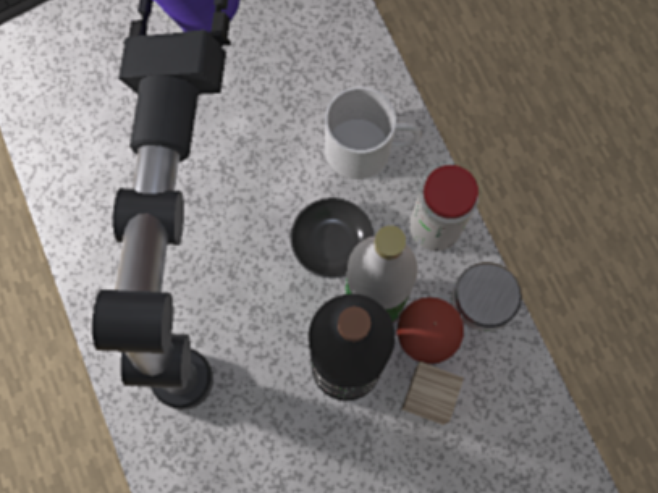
What's the camera's distance to the bowl seen at [329, 235]? (in inches)
=> 45.2
Is the bottle seen at [383, 270] nearer the camera than the can seen at [487, 296] is? Write 1 for yes and 0 for no.
=> 1
Distance of the bowl seen at [329, 235] relative to the can seen at [487, 296]? (in inches)
=> 8.6
Find the depth of the jar seen at [443, 207]. (in inches)
=> 39.5
Range to the spot at [351, 425]? (in inches)
=> 42.9
How far does the spot at [351, 133] lie from the point of view of this shot? (in inches)
=> 46.7
The spot at [390, 395] — depth? (in inches)
=> 43.3
Distance of the spot at [429, 343] from the lens? (in inches)
=> 41.1
